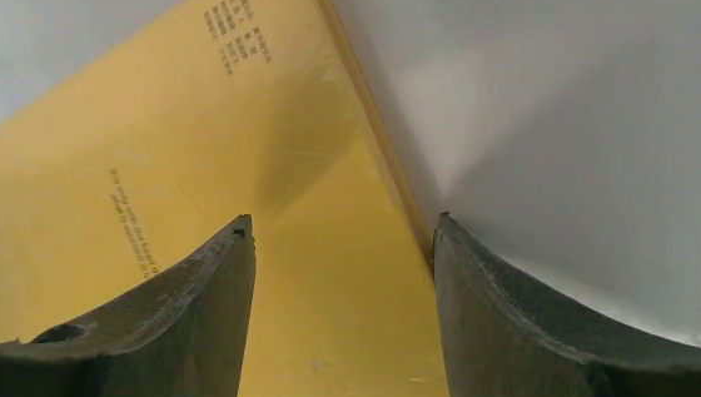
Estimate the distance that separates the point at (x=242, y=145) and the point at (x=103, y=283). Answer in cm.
~8.3 cm
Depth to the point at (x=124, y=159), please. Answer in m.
Approximately 0.183 m.
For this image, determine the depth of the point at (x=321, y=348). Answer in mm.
171 mm or so.
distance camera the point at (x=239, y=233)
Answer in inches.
It's about 5.1 in away.
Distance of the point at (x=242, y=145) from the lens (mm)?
164 mm, roughly.
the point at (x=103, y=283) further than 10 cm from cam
yes
